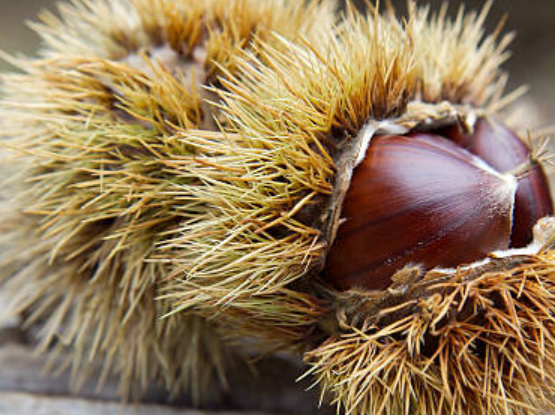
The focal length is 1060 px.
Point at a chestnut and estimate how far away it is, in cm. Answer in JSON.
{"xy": [435, 203], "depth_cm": 14.7}
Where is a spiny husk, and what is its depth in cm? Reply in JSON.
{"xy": [122, 149], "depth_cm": 16.2}
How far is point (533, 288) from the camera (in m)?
0.146
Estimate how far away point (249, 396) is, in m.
0.179
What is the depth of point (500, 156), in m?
0.158
